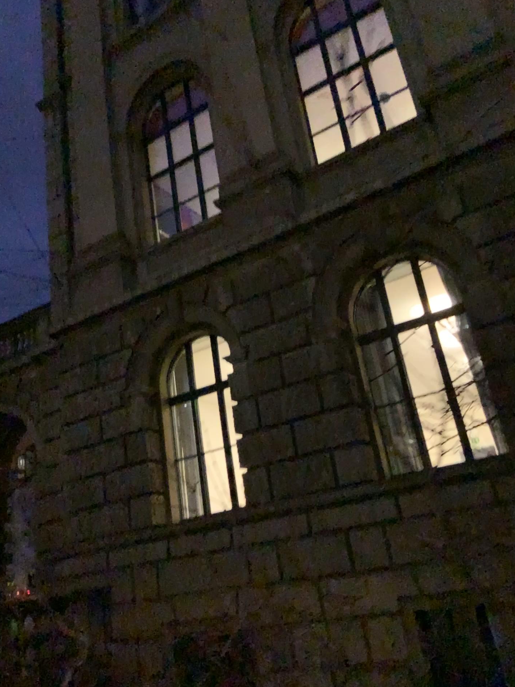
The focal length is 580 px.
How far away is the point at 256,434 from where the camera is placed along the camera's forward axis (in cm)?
114

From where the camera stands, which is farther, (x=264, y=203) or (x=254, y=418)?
(x=254, y=418)

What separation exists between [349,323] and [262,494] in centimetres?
45

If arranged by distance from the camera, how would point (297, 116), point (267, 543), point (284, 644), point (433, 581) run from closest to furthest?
point (297, 116), point (284, 644), point (267, 543), point (433, 581)

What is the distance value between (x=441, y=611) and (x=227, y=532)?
0.80 m

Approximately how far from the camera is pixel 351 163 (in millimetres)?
814

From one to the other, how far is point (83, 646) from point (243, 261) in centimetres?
87

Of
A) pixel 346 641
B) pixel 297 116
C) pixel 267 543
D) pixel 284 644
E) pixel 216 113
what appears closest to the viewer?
pixel 297 116

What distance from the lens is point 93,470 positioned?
3.46 feet

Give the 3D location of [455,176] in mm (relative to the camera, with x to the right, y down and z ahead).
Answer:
(274, -231, 804)

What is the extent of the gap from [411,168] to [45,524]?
1.08 metres

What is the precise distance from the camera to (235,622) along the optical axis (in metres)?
1.02

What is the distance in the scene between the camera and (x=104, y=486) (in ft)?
3.41

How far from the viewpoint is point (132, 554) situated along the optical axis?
1.22 meters

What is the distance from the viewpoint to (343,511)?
3.81ft

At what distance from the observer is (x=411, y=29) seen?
0.78 m

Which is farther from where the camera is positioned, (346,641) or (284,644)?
(346,641)

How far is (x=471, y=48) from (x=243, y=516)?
3.06 ft

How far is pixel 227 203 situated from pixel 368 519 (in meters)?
0.68

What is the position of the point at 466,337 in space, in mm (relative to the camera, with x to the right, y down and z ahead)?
(597, -19, 1668)

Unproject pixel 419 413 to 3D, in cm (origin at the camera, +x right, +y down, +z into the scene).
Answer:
(49, 21, 176)

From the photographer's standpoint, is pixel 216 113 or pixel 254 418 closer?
pixel 216 113

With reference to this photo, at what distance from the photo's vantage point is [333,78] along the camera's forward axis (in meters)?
0.77
